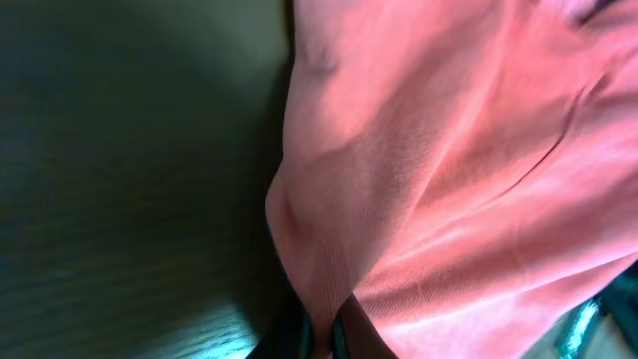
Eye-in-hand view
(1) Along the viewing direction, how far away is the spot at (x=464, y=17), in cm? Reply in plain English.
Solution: Seen from the camera, the spot at (x=464, y=17) lies at a depth of 14.0 cm.
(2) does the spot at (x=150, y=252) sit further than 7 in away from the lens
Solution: No
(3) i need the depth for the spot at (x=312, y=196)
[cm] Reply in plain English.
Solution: The spot at (x=312, y=196) has a depth from the camera of 10.6 cm.
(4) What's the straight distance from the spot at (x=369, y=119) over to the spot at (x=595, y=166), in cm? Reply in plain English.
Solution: From the spot at (x=369, y=119) to the spot at (x=595, y=166) it is 14.8 cm.
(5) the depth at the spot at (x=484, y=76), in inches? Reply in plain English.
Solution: Looking through the camera, the spot at (x=484, y=76) is about 5.6 in away.
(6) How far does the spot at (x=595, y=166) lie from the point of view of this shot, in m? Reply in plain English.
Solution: The camera is separated from the spot at (x=595, y=166) by 0.178 m.
